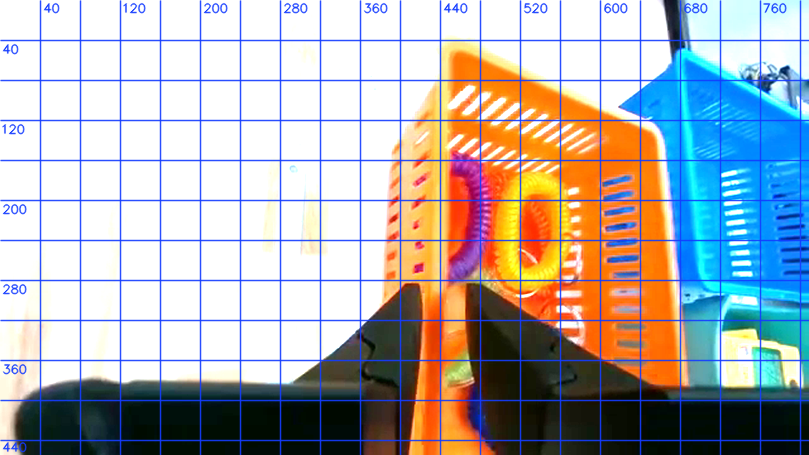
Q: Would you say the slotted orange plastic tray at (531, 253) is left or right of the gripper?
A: right
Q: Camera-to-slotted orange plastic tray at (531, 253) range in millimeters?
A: 181
